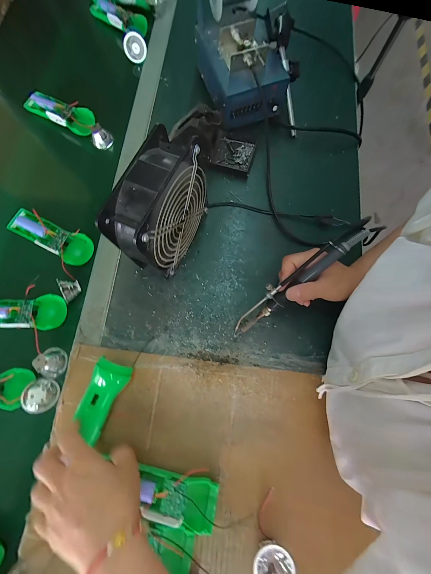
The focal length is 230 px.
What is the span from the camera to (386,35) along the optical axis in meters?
0.609

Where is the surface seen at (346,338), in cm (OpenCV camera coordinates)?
(15.1, 5.9, 26.2)

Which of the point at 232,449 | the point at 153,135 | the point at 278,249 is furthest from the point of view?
the point at 278,249

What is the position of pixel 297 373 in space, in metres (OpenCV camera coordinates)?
(0.114, 0.121, 0.316)

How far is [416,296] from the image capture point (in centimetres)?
20.6

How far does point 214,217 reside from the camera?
1.268 feet

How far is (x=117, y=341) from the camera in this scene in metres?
0.343

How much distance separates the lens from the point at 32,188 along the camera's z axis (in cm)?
94.4

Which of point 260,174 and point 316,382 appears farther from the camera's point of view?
point 260,174

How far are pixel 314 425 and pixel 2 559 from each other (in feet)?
1.354

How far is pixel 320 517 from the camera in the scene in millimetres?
266

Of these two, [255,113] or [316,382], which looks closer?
[316,382]

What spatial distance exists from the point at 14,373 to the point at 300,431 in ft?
1.298

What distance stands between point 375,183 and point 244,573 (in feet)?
3.696

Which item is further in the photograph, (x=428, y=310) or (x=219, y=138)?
(x=219, y=138)

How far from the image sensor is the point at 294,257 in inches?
11.59

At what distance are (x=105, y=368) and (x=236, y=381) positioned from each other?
0.175 m

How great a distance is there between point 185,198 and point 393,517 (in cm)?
32.4

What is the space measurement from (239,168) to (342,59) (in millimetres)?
197

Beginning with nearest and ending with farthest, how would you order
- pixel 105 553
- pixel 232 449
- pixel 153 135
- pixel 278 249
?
1. pixel 105 553
2. pixel 153 135
3. pixel 232 449
4. pixel 278 249

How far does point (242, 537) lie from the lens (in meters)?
0.272

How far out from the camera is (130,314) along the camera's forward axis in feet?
1.165

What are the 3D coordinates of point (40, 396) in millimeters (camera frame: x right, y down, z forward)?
(-235, 147, 305)
